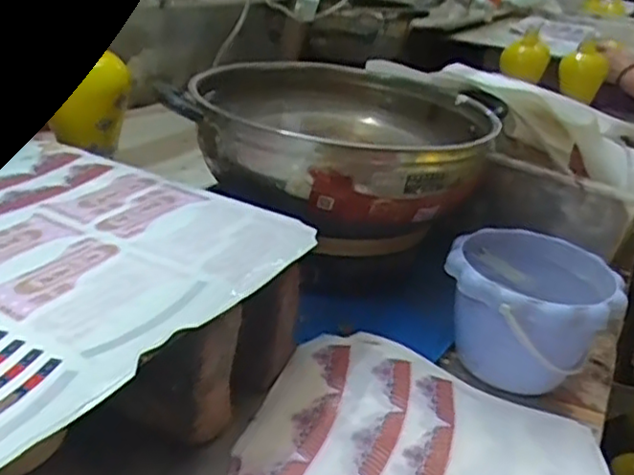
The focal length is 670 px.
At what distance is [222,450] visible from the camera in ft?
1.667

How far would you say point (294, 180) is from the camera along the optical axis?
1.991 ft

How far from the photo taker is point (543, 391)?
620 millimetres

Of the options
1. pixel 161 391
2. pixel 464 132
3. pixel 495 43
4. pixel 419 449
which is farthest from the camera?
pixel 495 43

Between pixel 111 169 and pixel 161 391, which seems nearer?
pixel 161 391

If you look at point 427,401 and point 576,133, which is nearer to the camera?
point 427,401

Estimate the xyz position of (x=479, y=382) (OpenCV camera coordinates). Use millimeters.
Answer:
(157, 140, 644)

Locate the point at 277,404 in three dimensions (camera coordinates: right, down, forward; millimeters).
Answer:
(-34, 142, 566)

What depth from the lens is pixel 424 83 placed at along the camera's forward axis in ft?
2.722

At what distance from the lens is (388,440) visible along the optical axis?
54.3 centimetres

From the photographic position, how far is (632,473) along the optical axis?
1152 millimetres

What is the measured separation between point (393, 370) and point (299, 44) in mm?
802

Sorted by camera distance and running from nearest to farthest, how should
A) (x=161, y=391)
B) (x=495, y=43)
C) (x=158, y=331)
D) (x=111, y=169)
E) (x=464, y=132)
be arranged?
(x=158, y=331)
(x=161, y=391)
(x=111, y=169)
(x=464, y=132)
(x=495, y=43)

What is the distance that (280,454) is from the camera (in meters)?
0.515

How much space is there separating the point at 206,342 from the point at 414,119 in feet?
1.698

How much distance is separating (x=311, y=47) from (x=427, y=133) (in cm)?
49.9

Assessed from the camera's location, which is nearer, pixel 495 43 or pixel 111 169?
pixel 111 169

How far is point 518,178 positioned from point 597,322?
320 mm

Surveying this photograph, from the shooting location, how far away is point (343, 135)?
0.799m

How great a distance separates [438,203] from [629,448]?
0.776 metres

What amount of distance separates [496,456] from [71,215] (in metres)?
0.400

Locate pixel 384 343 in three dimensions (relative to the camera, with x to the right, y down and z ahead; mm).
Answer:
(64, 101, 636)

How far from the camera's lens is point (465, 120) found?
78.9 cm
